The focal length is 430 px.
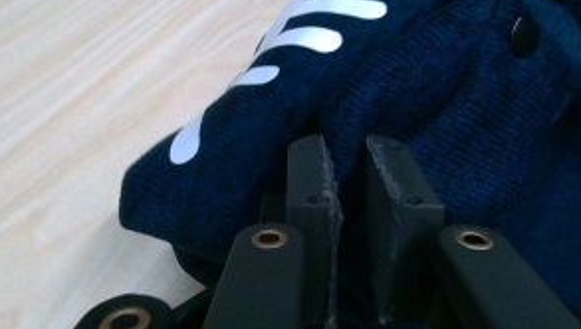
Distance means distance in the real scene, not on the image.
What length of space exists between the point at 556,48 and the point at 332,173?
0.081 m

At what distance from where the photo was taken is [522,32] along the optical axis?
0.379 feet

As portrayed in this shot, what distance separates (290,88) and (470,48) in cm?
4.8

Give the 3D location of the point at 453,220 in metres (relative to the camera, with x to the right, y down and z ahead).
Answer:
(0.037, 0.013, 0.097)

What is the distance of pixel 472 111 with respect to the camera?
10.6 cm

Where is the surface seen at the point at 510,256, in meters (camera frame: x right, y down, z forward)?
(0.034, 0.014, 0.066)

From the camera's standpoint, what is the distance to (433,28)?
0.354ft

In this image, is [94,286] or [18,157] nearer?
[94,286]

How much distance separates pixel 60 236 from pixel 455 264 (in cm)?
14.8

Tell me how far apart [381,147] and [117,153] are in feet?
0.412

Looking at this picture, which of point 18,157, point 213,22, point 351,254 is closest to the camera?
point 351,254

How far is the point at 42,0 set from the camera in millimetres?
224

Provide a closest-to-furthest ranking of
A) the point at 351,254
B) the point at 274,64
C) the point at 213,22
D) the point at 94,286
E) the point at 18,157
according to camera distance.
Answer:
the point at 351,254 → the point at 274,64 → the point at 94,286 → the point at 18,157 → the point at 213,22

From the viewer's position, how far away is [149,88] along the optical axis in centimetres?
19.7

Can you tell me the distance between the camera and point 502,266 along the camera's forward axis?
0.210 ft

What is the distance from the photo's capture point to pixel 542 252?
15.2cm

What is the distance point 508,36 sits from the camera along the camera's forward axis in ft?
0.378

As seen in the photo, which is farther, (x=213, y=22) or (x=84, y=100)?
(x=213, y=22)

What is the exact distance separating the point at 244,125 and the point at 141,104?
0.332ft

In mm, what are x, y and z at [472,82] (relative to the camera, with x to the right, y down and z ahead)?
(47, -21, 109)

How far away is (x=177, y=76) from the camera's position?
20.1 cm

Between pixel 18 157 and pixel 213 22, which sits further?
pixel 213 22

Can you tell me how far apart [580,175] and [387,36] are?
0.098m
